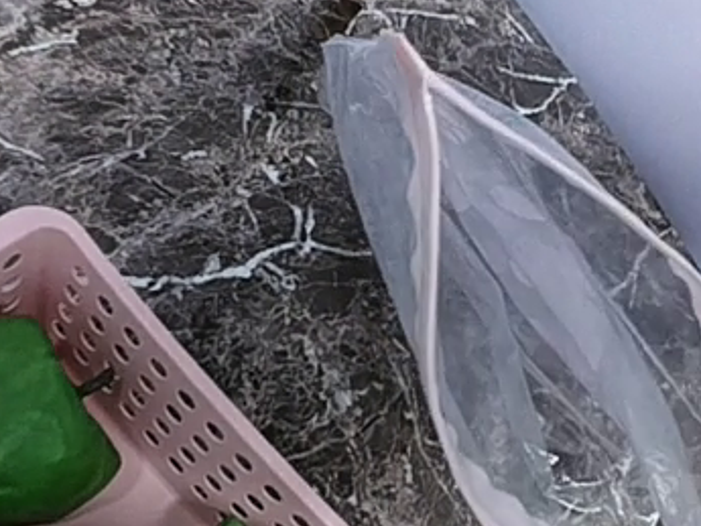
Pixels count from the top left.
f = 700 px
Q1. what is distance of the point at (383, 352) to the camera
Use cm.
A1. 37.8

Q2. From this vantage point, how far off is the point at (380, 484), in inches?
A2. 13.3

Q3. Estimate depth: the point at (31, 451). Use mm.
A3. 202

